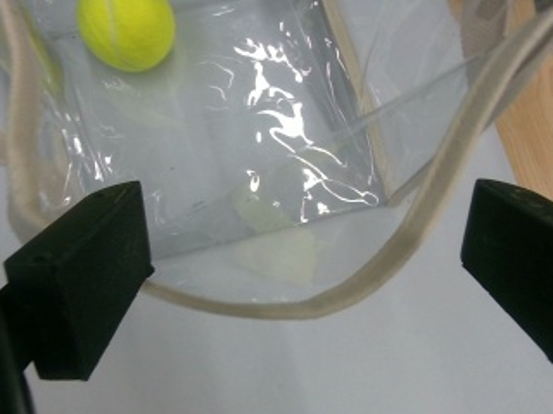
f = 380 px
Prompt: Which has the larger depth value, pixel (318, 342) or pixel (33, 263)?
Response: Pixel (318, 342).

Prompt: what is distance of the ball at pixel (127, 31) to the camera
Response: Around 26.3 centimetres.

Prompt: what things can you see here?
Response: a yellow-green tennis ball, a clear plastic bag or pouch with beige trim, a pale tabletop and a bit of wood surface.

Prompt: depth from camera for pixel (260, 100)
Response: Around 31.4 centimetres.

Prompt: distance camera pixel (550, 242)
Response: Around 7.4 centimetres.

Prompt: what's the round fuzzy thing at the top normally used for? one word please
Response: tennis

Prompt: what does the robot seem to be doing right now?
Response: it seems to be reaching its open gripper towards the clear plastic container with beige edging, maybe to grab it or something in it.

